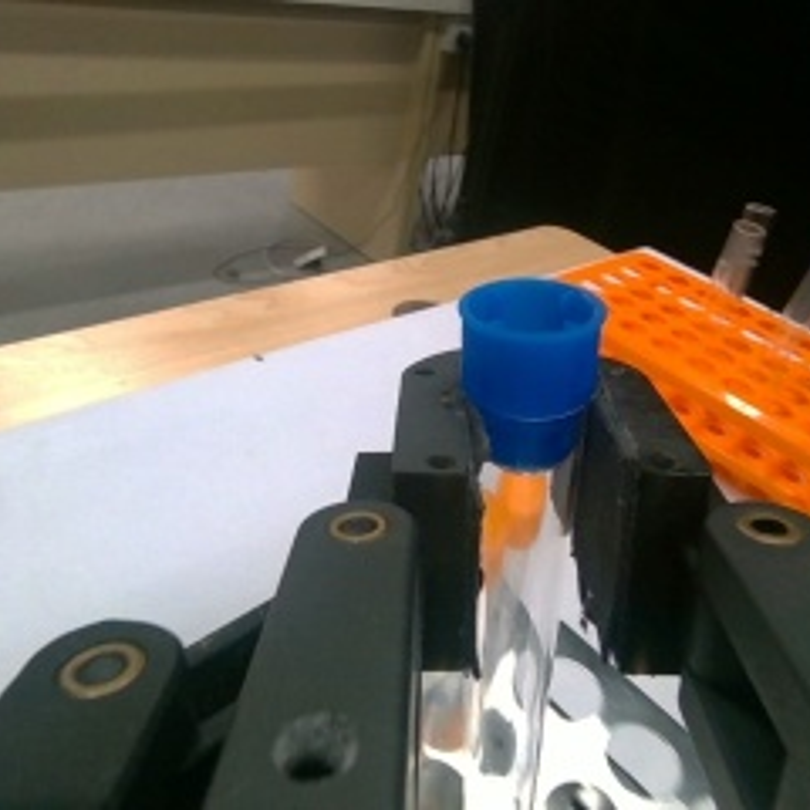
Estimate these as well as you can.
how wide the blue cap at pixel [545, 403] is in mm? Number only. 17
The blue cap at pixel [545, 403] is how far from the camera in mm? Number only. 94
